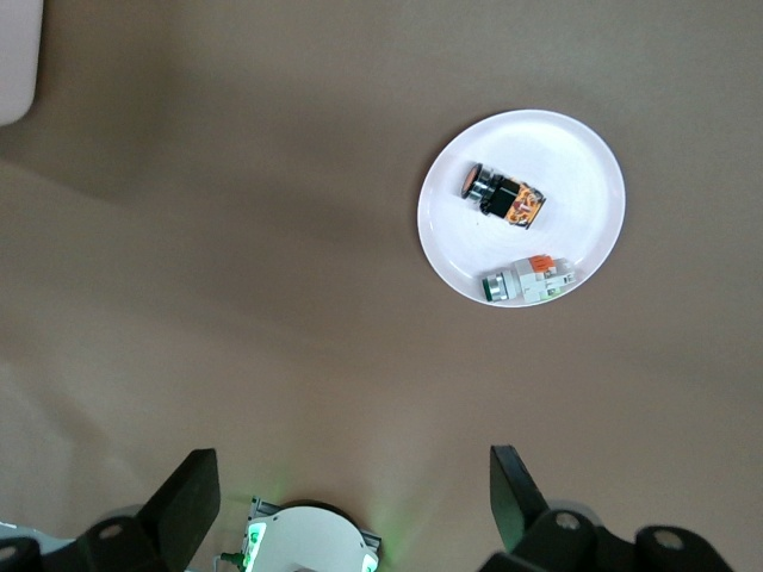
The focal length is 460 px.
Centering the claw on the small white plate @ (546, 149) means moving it 156 millimeters to the right and 153 millimeters up.
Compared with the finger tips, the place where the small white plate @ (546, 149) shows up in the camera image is higher.
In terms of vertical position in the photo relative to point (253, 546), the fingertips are further up.
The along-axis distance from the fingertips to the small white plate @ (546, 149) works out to 258 millimeters.
